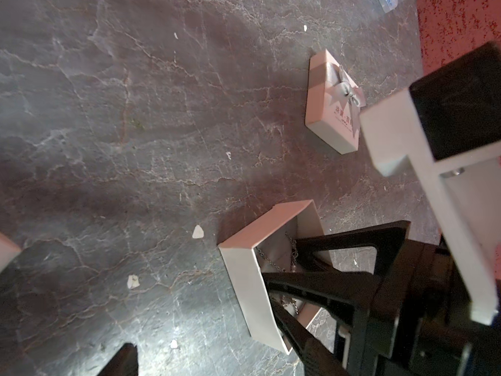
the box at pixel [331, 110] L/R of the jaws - right
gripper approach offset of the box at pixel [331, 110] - 8in
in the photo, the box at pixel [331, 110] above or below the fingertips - above
